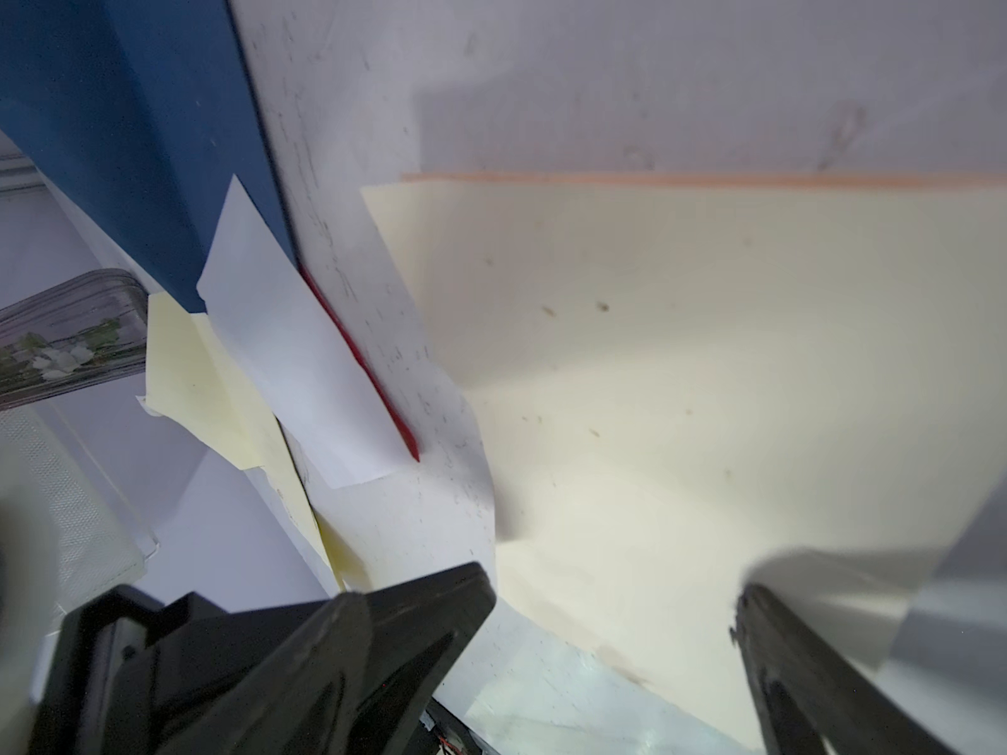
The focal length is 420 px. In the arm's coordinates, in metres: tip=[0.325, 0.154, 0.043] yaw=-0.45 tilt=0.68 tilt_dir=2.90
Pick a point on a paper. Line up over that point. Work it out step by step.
Paper: pixel (283, 340)
Going straight down, the gripper lands at: (619, 518)
Gap right in the image: about -0.190 m
Gap up in the image: about -0.015 m (measured parallel to the ground, though from here the point appears above the landing spot)
Image right, in the arm's axes = (cos(yaw), sin(yaw)) = (cos(-0.45), sin(-0.45)) = (0.900, -0.435)
Image up, in the arm's axes = (-sin(yaw), cos(yaw)) = (0.435, 0.900)
Move = gap right * image right + gap up * image up = -0.190 * (0.900, -0.435) + (-0.015) * (0.435, 0.900) = (-0.178, 0.069) m
New position = tip + move = (0.325, 0.154) + (-0.178, 0.069) = (0.147, 0.223) m
Distance to move = sqrt((-0.178)^2 + 0.069^2) = 0.191 m
Already lined up (within 0.02 m)? 0.191 >= 0.02, so no
